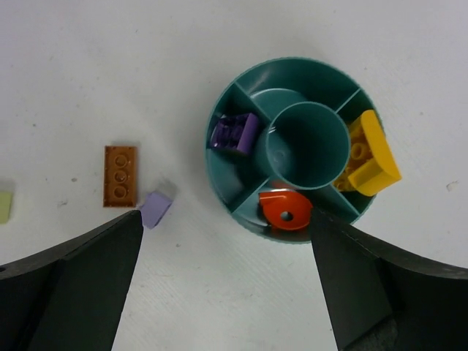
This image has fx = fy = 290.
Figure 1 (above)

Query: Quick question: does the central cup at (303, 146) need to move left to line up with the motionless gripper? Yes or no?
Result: yes
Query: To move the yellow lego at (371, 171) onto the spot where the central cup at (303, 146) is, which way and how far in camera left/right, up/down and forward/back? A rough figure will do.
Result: 4 cm to the left, 3 cm up, 7 cm forward
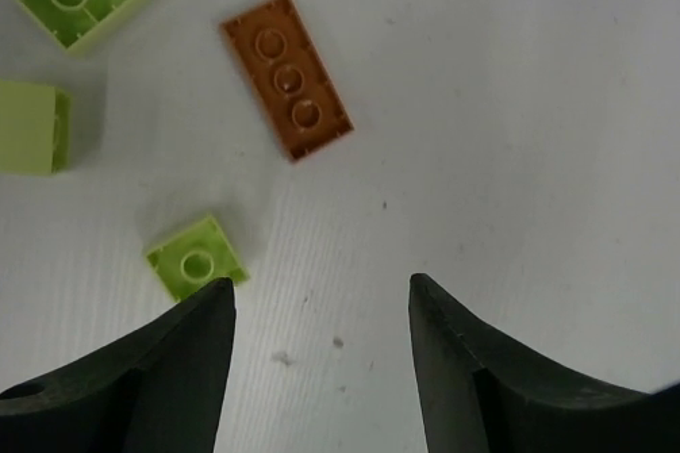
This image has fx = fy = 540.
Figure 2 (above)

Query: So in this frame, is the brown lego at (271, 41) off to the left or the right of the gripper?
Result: left
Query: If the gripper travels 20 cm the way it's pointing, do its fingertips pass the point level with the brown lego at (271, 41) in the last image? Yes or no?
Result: yes
